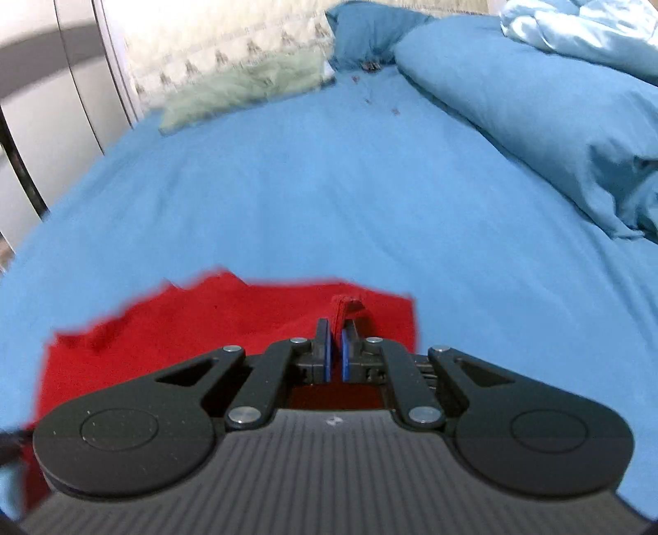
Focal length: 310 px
What's the camera's distance to the surface at x=274, y=13? Tell me briefly.
That's 38.0 inches.
Let me know the depth of the surface at x=524, y=460. Tell me briefly.
Looks like 1.6 inches.
In this picture, how far from the camera is the surface at x=170, y=87? Tell me briefly.
About 43.8 inches.
Of the two, the surface at x=550, y=312 and the surface at x=231, y=217, which one is farther back? Tell me briefly.
The surface at x=231, y=217, it's more distant.
What is the distance between the camera and the surface at x=96, y=253? Tell me briefly.
Around 17.1 inches.
What's the depth of the surface at x=222, y=82 in this frame? Tell me briefly.
37.0 inches.
